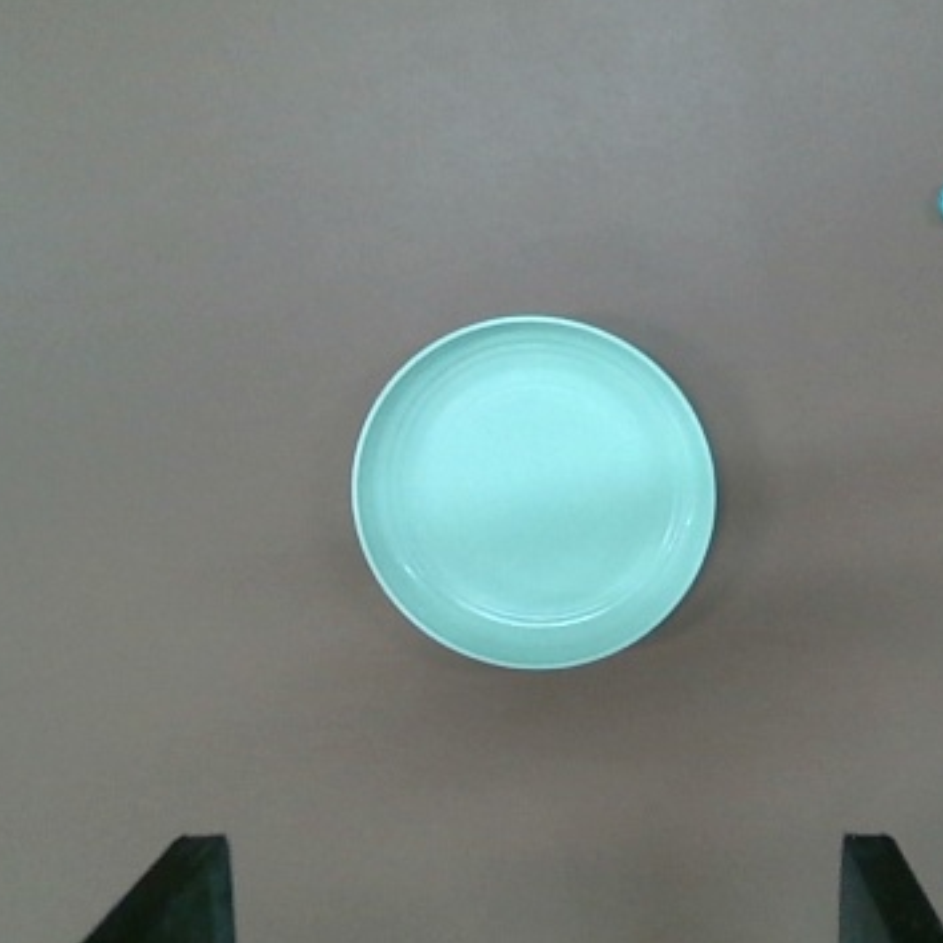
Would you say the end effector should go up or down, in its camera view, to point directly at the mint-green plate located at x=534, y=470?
Up
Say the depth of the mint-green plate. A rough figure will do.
Approx. 23 inches
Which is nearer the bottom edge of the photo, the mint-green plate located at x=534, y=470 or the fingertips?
The fingertips
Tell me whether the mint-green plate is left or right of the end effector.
Left
